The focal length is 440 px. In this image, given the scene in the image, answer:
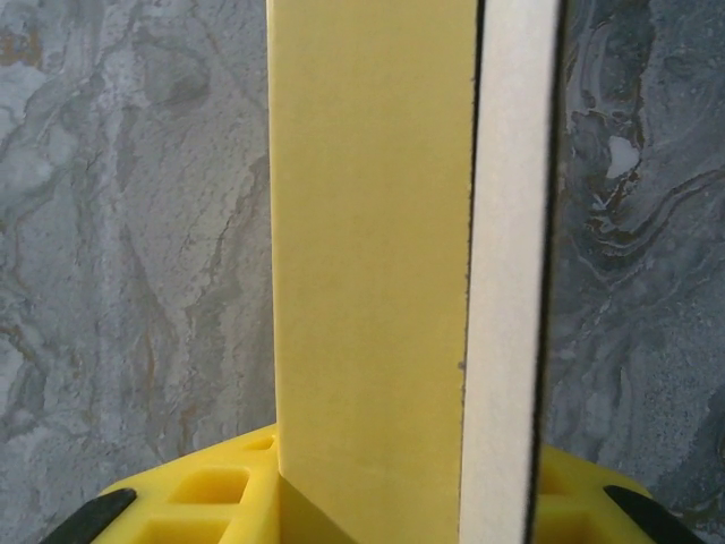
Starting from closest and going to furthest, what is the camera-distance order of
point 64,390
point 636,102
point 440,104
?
point 440,104 → point 64,390 → point 636,102

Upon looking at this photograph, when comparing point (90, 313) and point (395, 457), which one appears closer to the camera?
point (395, 457)

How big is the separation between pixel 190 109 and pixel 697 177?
257 millimetres

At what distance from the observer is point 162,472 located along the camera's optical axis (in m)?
0.070

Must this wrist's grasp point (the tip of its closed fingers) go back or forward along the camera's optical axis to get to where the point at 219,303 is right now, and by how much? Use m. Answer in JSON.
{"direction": "forward", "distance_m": 0.107}

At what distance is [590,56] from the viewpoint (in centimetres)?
22.1

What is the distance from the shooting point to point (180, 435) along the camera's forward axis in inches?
7.84

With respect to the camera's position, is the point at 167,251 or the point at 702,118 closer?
the point at 167,251

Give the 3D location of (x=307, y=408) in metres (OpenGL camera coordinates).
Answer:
(-0.008, -0.020, -0.065)

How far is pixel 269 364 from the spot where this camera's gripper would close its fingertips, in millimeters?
120

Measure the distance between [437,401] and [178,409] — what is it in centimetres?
17.1

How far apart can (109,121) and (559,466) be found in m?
0.210

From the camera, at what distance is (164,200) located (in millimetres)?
195

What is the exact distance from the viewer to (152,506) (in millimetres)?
61

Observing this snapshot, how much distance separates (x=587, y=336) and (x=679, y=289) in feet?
0.191

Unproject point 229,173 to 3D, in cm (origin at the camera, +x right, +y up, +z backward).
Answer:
(-6.1, 4.4, -19.9)

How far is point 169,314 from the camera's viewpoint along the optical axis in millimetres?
197

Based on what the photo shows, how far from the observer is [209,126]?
19.7cm

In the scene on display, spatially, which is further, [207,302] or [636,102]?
[636,102]

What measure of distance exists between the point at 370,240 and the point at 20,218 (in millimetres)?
194

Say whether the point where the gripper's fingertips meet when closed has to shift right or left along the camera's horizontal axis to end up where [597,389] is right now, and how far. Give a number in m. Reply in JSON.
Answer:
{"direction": "right", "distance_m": 0.120}

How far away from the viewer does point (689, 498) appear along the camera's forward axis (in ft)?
0.782

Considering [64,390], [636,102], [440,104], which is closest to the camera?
[440,104]

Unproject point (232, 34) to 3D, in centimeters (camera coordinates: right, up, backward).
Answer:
(-5.9, 10.7, -19.7)

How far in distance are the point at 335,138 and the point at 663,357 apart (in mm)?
246

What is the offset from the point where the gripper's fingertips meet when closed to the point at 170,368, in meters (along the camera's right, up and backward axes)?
(-0.088, -0.008, -0.104)

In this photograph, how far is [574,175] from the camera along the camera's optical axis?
8.74 inches
